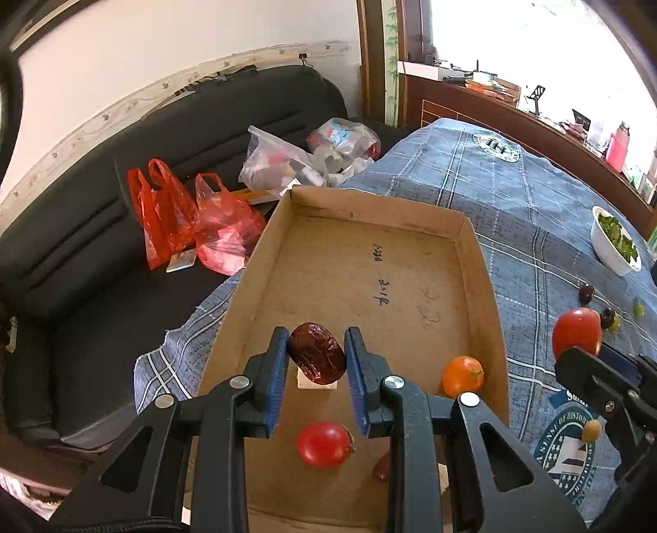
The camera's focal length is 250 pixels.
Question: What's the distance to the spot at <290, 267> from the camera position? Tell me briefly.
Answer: The spot at <290, 267> is at a depth of 0.24 m.

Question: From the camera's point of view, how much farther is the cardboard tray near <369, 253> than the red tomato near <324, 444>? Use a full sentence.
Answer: The difference in camera distance, the cardboard tray near <369, 253> minus the red tomato near <324, 444>, is 0.13 m.

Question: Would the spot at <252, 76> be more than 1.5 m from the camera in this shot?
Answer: No

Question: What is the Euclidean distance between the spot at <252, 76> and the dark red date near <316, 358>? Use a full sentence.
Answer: Taking depth into account, the spot at <252, 76> and the dark red date near <316, 358> are 1.16 m apart.

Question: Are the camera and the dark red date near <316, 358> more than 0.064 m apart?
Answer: Yes

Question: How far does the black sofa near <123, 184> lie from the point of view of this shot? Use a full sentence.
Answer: The distance between the lens and the black sofa near <123, 184> is 0.67 m.

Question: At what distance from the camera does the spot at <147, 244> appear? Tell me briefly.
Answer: The depth at the spot at <147, 244> is 0.71 m.

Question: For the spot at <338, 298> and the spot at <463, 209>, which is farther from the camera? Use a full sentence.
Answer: From the camera's viewpoint, the farther of the spot at <338, 298> and the spot at <463, 209> is the spot at <463, 209>.

